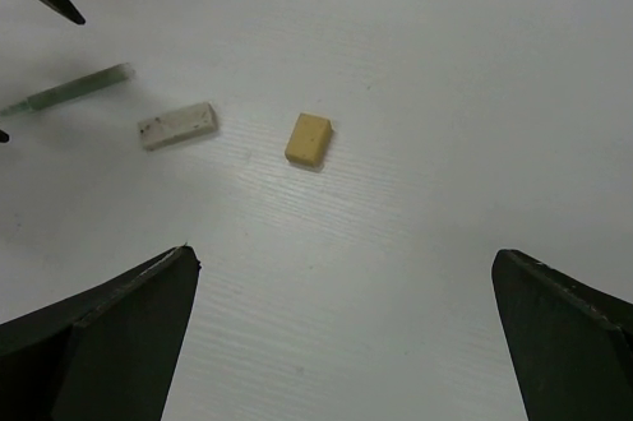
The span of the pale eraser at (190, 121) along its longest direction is 55mm.
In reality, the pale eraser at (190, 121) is 22mm wide.
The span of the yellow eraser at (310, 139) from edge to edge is 25mm.
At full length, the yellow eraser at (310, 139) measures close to 35mm.
